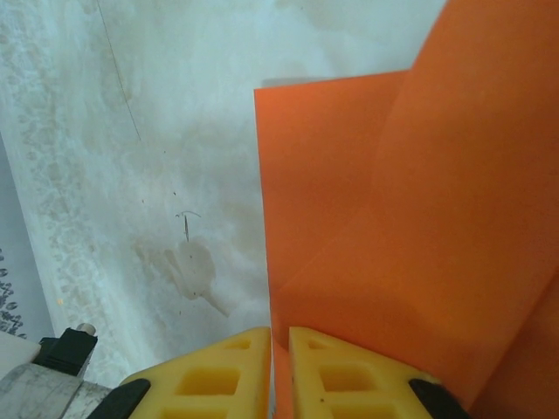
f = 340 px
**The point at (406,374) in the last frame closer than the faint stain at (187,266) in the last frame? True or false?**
True

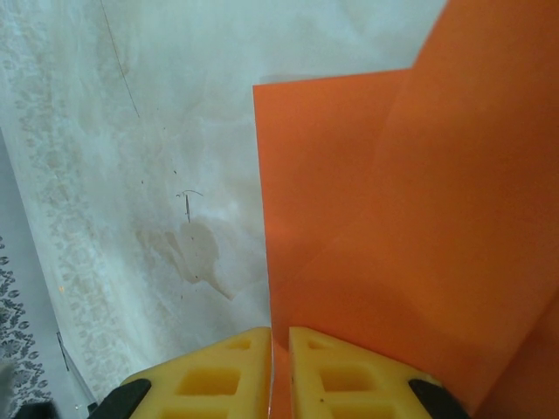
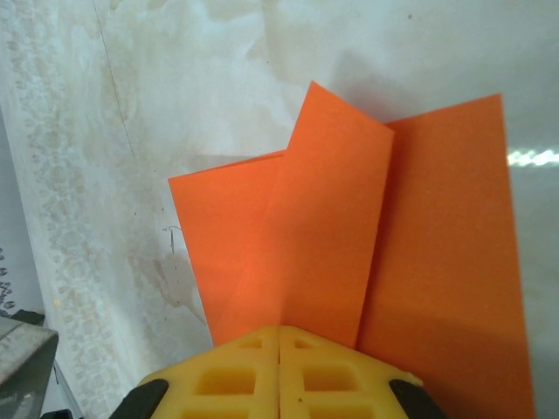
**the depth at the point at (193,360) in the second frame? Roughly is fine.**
~0.07 metres

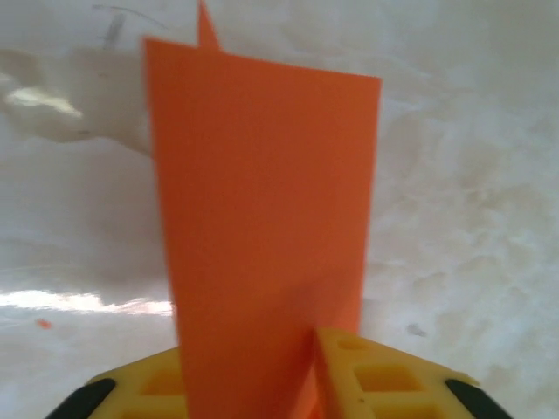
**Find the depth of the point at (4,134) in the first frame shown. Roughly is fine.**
~0.45 metres

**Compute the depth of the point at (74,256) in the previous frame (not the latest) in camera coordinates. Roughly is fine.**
~0.29 metres

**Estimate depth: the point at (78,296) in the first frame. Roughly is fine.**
~0.32 metres

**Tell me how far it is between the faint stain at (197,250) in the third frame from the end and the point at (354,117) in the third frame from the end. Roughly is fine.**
~0.08 metres

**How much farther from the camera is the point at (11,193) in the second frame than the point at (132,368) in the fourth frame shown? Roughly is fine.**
0.45 metres

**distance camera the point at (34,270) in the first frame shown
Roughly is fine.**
~0.55 metres

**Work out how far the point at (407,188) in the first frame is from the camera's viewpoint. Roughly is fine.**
~0.06 metres

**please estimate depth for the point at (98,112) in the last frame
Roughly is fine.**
~0.09 metres

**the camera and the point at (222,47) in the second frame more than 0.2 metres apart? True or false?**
False

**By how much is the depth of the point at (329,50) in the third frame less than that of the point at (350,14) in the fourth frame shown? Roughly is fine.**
0.04 metres

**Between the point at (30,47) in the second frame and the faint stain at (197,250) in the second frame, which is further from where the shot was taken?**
The point at (30,47) in the second frame

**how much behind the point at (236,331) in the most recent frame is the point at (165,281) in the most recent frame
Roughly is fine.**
~0.05 metres

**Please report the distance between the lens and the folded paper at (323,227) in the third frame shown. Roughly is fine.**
~0.08 metres

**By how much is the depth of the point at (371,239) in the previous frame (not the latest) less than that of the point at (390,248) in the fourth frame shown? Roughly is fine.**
0.08 metres

